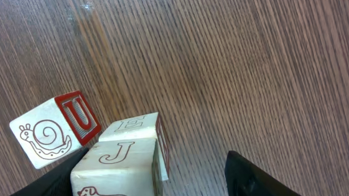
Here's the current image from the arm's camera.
(1) In the gripper frame, how far must I translate up or down so I'm aligned with the snail at column 53, row 130, in mm? Answer in JSON. Count up as positive.
Solution: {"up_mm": 7}
(2) What's the distance from the claw tips to the dog at column 123, row 165, in mm? Answer in JSON.
Solution: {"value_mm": 26}
(3) What's the horizontal offset of the snail at column 53, row 130 from the tool tip in this view, in mm? Answer in JSON. Use signs: + is right.
Solution: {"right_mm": -53}
